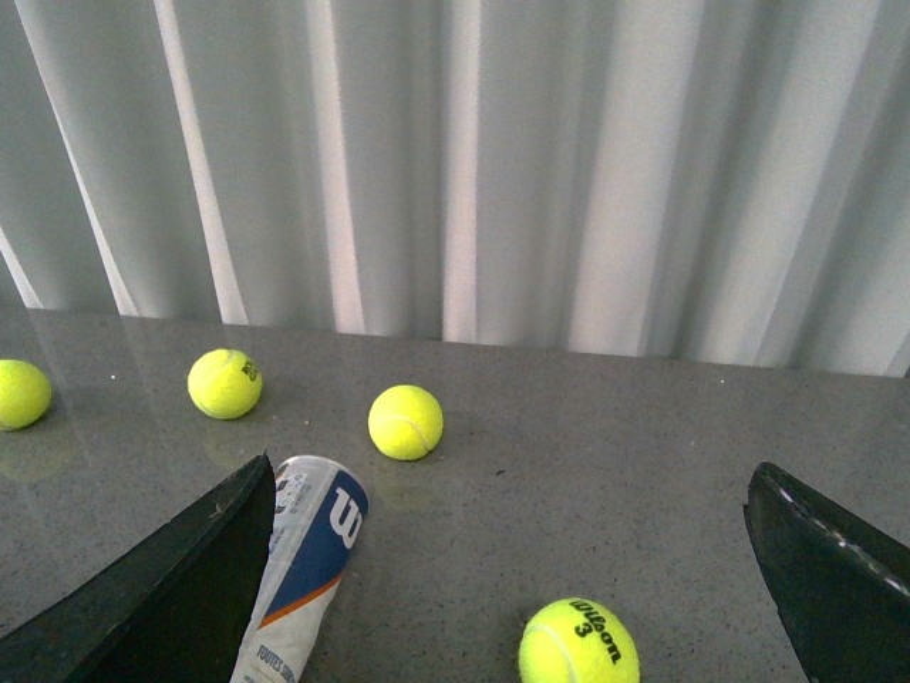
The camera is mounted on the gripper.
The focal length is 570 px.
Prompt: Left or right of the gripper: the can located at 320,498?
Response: left

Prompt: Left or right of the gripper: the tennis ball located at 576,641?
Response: right

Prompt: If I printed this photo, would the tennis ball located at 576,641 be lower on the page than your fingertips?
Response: yes

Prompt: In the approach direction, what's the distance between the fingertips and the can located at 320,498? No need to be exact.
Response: approx. 8 in

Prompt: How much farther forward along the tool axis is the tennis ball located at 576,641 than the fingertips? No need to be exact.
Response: approx. 4 in

